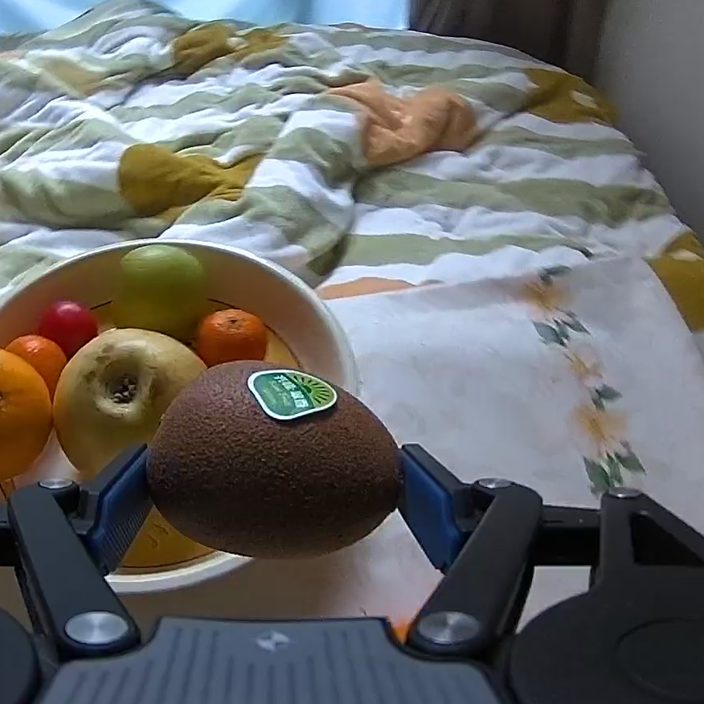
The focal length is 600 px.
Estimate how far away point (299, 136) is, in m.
0.707
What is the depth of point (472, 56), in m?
1.017
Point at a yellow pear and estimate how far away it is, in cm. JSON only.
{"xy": [122, 398], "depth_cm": 22.3}
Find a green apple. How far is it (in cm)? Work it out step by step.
Position in the image: (162, 281)
Endpoints: (120, 281), (210, 301)
Size in the image = sqrt((210 - 120)^2 + (301 - 281)^2) = 92 px
True size ≈ 4.5 cm
Distance = focal length * true size / size in the image = 600 * 4.5 / 92 = 29.3 cm
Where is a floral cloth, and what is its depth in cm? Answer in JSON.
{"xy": [544, 398], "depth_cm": 29.1}
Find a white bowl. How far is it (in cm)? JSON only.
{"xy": [327, 317], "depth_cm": 28.5}
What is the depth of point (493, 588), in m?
0.064
